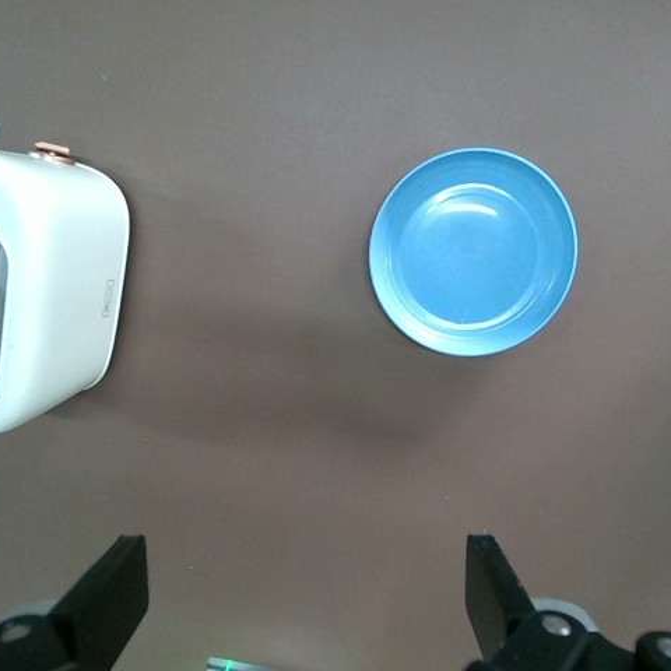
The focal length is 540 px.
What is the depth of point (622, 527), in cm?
60.6
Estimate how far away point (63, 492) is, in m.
0.622
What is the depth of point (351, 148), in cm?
52.7
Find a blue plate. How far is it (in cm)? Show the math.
Location: (473, 243)
Opposite edges: (369, 252), (576, 252)
Size in the image = 576 − 369 = 207 px
Real size ≈ 19.8 cm
Depth = focal length × real size / size in the image = 540 × 19.8 / 207 = 51.7 cm
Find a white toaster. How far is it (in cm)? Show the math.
Location: (32, 227)
Opposite edges: (9, 153), (9, 428)
Size in the image = 428 − 153 = 275 px
Real size ≈ 21.5 cm
Depth = focal length × real size / size in the image = 540 × 21.5 / 275 = 42.2 cm
